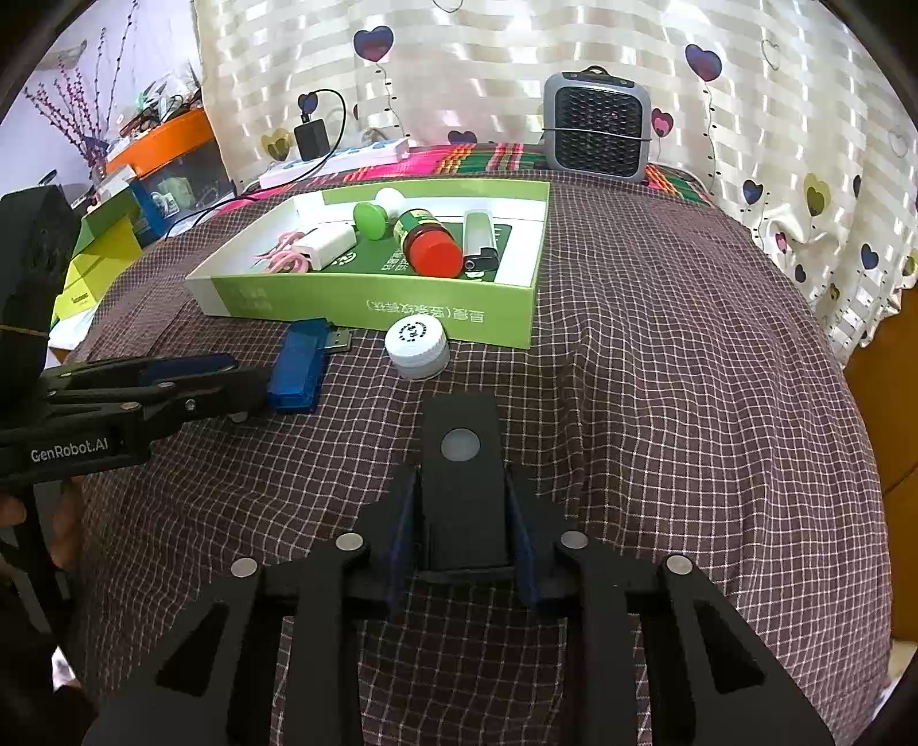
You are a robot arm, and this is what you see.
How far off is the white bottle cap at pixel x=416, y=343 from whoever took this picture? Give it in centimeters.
14.9 centimeters
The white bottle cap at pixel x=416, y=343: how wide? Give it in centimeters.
2.6 centimeters
